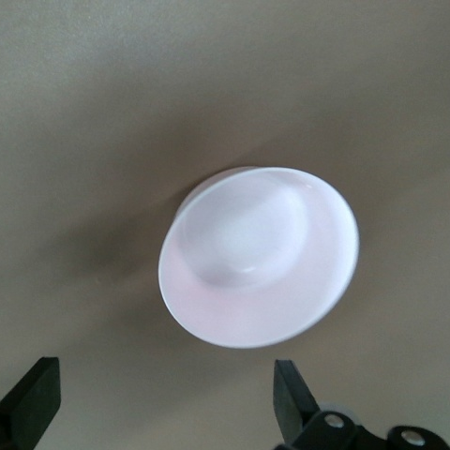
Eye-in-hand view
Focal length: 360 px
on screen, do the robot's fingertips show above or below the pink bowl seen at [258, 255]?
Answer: below
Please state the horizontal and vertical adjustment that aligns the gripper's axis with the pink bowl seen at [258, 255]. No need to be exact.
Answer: right by 6 centimetres, then up by 3 centimetres
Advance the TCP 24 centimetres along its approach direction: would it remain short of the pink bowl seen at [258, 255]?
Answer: no
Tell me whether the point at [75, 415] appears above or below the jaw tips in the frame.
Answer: below
